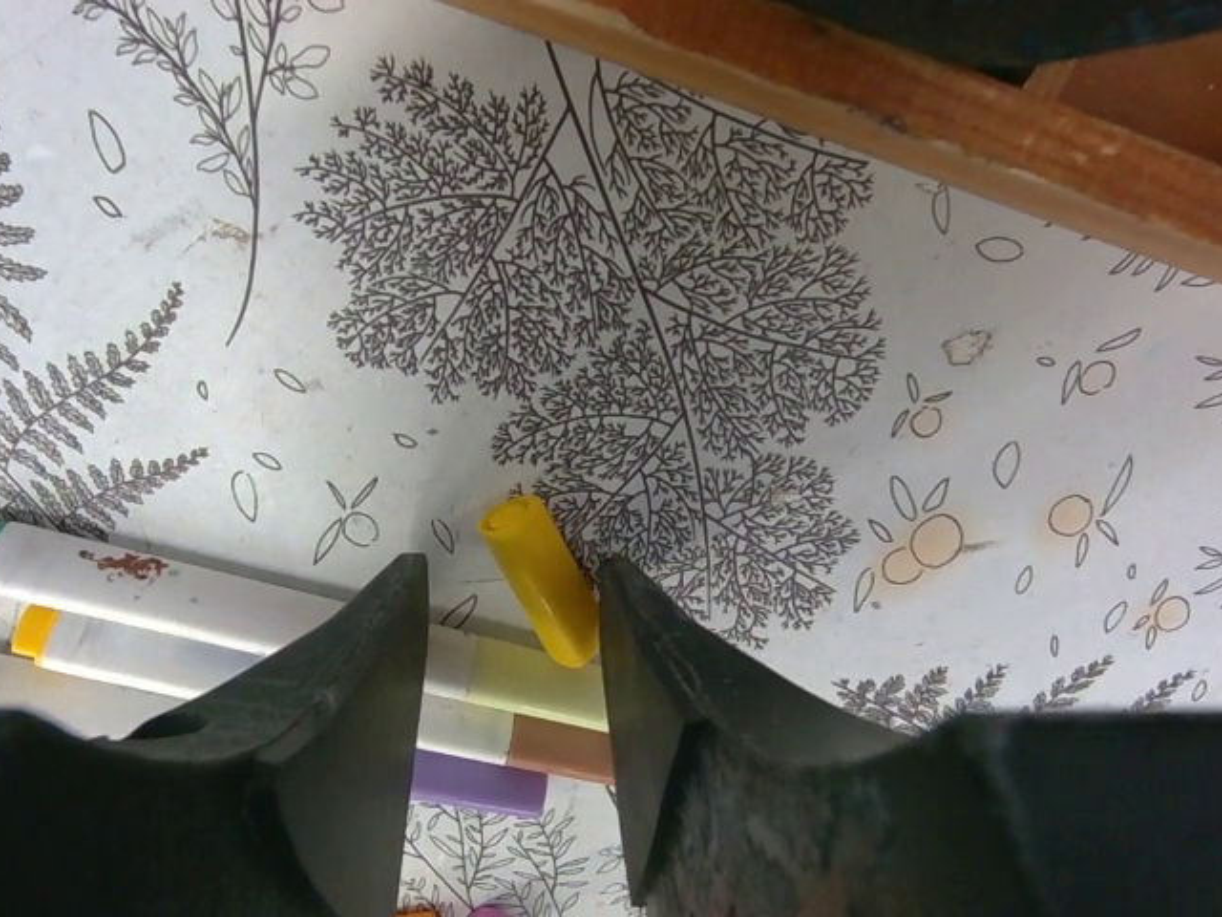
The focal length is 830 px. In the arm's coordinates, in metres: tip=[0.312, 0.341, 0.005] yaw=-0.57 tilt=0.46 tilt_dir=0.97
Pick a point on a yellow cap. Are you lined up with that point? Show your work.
Yellow cap: pixel (535, 558)
Where the gripper would land: (512, 564)
Offset right in the image ≈ 0.004 m
Offset up in the image ≈ 0.003 m
Image right, in the arm's axes = (cos(yaw), sin(yaw)) = (cos(-0.57), sin(-0.57)) = (0.842, -0.540)
Image up, in the arm's axes = (-sin(yaw), cos(yaw)) = (0.540, 0.842)
Move = offset right × image right + offset up × image up = 0.004 × (0.842, -0.540) + 0.003 × (0.540, 0.842) = (0.005, 0.000) m
New position = tip + move = (0.312, 0.341) + (0.005, 0.000) = (0.317, 0.341) m
Length of the move = √(0.005² + 0.000²) = 0.005 m
Lined up (within 0.02 m)? 0.005 < 0.02, so yes
